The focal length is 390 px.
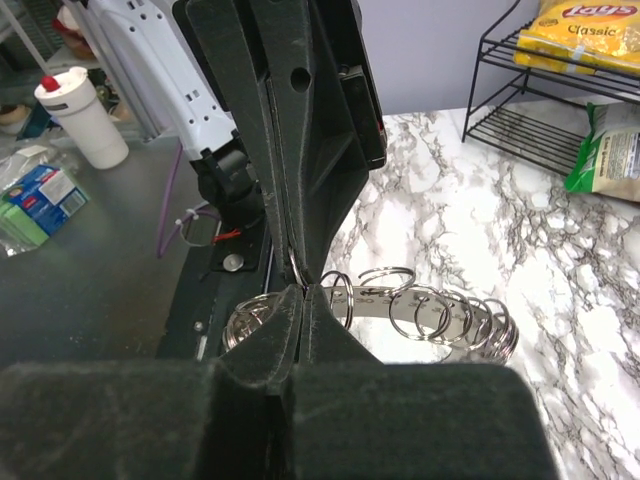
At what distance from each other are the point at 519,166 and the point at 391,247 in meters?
0.254

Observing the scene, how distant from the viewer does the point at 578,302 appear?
0.452 metres

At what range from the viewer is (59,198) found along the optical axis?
0.653 metres

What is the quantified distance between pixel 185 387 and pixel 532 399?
0.029 m

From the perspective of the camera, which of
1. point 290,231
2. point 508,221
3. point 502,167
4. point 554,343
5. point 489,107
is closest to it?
point 290,231

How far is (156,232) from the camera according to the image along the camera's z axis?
62.8cm

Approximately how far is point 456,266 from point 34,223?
653 millimetres

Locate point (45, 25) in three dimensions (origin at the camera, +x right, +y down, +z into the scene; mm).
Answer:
(-1631, -1274, 2285)

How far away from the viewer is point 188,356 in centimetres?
47.8

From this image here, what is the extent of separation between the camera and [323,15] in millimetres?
163

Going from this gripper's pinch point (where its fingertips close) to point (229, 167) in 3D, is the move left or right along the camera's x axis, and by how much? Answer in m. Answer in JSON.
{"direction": "left", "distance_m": 0.113}

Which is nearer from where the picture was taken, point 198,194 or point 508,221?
point 508,221

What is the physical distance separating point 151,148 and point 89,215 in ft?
0.613

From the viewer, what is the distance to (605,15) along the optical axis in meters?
0.512

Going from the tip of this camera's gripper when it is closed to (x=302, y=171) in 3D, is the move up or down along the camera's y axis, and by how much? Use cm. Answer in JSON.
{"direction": "up", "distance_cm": 4.7}

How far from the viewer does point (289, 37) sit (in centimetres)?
14.6

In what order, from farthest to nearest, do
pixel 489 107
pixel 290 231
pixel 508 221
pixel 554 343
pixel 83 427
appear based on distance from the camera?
1. pixel 489 107
2. pixel 508 221
3. pixel 554 343
4. pixel 290 231
5. pixel 83 427

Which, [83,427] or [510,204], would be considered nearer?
[83,427]

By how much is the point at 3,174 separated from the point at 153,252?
1.089 ft

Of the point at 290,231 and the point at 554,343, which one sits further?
the point at 554,343

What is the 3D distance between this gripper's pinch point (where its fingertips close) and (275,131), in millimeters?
65

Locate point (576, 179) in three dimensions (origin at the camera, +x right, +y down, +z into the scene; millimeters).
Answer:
(332, -82, 508)

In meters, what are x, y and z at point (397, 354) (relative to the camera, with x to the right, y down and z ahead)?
(0.085, 0.127, 0.445)

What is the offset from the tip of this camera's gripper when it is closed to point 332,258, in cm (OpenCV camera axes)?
(2.0, 0.3, 39.6)

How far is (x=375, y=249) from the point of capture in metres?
0.544

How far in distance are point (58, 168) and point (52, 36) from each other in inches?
91.32

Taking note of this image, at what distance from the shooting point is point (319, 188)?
0.171m
